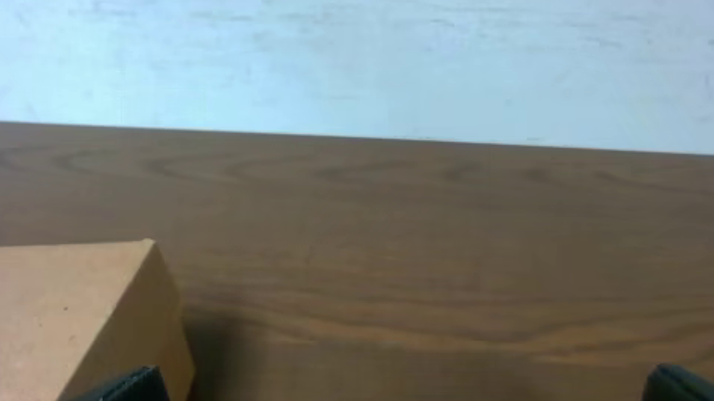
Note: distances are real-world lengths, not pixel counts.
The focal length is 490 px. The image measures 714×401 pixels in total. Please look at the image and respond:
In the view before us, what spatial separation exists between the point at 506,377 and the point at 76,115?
616 mm

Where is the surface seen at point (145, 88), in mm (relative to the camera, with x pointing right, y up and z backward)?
(-251, 134, -617)

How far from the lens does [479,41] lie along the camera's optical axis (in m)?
0.514

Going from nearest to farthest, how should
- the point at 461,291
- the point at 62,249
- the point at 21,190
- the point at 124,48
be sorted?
the point at 62,249 < the point at 461,291 < the point at 21,190 < the point at 124,48

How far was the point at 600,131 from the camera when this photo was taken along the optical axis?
540 mm

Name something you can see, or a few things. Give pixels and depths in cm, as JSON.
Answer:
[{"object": "pale wall", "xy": [406, 30], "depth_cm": 52.2}]

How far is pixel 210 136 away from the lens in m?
0.625

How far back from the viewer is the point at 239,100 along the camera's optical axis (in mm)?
602

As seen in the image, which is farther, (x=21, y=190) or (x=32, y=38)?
(x=32, y=38)

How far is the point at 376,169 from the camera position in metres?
0.536

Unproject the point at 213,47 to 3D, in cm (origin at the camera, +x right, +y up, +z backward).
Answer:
(-15.9, 17.1, -57.3)

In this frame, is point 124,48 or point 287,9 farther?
point 124,48

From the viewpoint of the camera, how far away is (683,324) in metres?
0.318

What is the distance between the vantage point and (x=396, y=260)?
15.63 inches

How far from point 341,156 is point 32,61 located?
39.3cm

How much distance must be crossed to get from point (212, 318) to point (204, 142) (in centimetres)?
31.1

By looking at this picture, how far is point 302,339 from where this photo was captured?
32.6cm

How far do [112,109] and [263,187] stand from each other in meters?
0.267
